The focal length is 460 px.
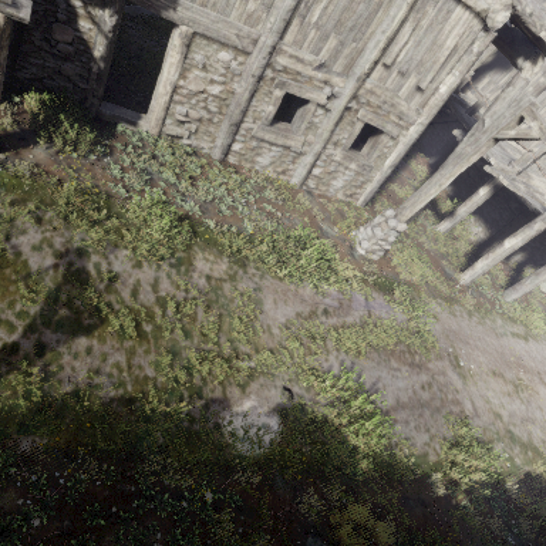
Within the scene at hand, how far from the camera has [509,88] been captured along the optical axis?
12.9m

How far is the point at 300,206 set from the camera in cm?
1242

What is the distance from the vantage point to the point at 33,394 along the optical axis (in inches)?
217

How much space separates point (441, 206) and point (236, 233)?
1085 centimetres

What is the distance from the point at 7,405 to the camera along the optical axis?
209 inches

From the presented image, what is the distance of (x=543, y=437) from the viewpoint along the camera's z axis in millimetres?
12139

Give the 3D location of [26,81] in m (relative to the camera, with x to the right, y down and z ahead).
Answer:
(-5.08, -3.91, 8.94)

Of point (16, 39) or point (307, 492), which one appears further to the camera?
point (16, 39)

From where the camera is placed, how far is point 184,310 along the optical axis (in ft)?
25.7

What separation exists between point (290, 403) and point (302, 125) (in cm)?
694

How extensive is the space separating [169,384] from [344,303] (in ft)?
16.8

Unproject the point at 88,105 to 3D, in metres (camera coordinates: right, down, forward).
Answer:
(-4.04, -3.61, 9.66)

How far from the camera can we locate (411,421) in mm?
9571

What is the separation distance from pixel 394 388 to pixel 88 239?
6.86m

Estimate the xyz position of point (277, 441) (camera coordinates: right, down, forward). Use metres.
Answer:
(0.05, 2.80, 7.44)

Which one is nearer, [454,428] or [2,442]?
[2,442]

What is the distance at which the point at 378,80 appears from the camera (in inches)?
452

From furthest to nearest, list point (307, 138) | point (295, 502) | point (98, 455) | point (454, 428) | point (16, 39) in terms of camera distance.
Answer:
point (307, 138) → point (454, 428) → point (16, 39) → point (295, 502) → point (98, 455)

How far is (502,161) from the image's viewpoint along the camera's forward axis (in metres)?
15.6

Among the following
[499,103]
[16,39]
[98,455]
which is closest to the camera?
[98,455]

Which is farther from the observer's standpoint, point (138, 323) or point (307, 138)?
point (307, 138)

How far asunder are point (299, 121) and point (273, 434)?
762 cm

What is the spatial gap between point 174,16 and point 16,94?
3515 millimetres
